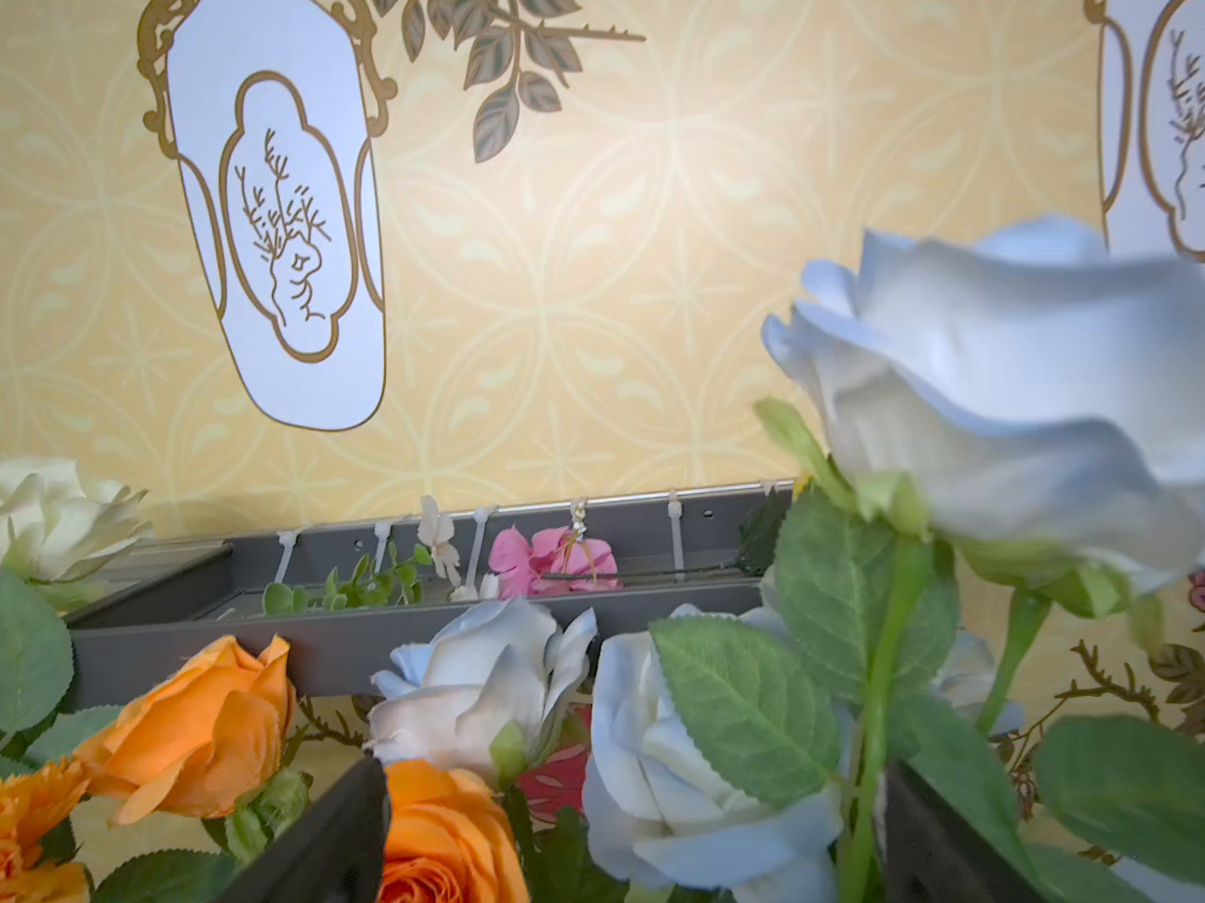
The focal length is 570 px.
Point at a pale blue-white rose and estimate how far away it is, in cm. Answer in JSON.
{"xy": [498, 672], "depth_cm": 17.6}
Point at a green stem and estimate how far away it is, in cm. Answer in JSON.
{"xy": [860, 849], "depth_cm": 8.0}
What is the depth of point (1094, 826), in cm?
13.3
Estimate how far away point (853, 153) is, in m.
0.346
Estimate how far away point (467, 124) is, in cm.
35.3
